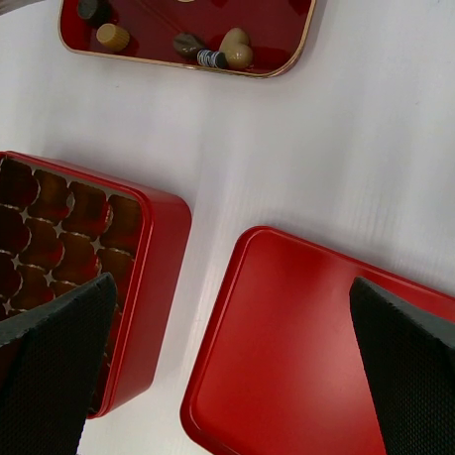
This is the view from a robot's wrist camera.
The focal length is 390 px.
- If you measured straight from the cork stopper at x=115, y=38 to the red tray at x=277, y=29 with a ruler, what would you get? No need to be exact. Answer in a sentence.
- My estimate is 143 mm.
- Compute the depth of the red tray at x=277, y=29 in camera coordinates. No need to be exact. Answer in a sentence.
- That's 287 mm.
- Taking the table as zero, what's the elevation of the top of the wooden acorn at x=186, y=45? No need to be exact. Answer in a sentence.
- It reaches 21 mm.
